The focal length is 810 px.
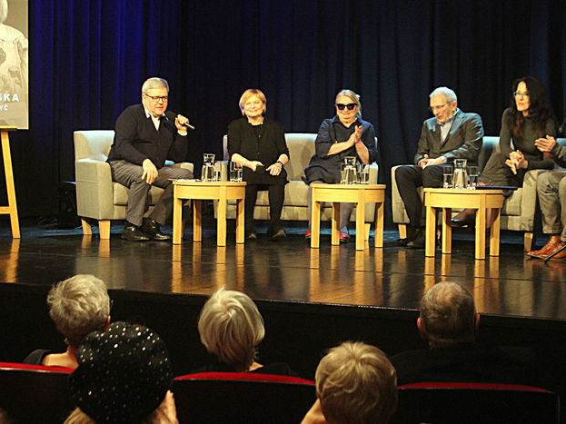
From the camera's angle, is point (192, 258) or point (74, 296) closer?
point (74, 296)

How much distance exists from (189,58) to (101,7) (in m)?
1.08

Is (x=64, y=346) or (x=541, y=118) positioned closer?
(x=64, y=346)

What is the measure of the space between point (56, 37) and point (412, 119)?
357cm

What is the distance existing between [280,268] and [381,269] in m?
0.59

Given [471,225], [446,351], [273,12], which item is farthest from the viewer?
[273,12]

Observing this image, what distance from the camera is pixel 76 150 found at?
682cm

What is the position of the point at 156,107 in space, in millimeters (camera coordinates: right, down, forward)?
(-1016, -841, 6550)

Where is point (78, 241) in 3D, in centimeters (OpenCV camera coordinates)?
(-155, 22, 618)

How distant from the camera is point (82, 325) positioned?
2412 mm

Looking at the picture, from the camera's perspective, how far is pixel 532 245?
591 cm

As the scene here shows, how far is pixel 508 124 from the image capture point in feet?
19.7

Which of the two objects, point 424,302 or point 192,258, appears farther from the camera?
point 192,258

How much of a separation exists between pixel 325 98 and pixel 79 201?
297 cm

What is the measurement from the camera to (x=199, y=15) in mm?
8715

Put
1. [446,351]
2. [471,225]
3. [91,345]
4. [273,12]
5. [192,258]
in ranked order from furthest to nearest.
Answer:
1. [273,12]
2. [471,225]
3. [192,258]
4. [446,351]
5. [91,345]

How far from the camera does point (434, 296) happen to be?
245 centimetres

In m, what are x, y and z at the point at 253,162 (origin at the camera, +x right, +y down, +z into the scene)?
(-0.24, -0.40, 6.54)

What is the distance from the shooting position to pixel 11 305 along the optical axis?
13.1 ft

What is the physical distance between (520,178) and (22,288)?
3.66m

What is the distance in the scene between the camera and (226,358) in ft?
7.35

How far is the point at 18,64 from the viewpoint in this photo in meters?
6.31

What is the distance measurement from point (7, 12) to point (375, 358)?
557cm
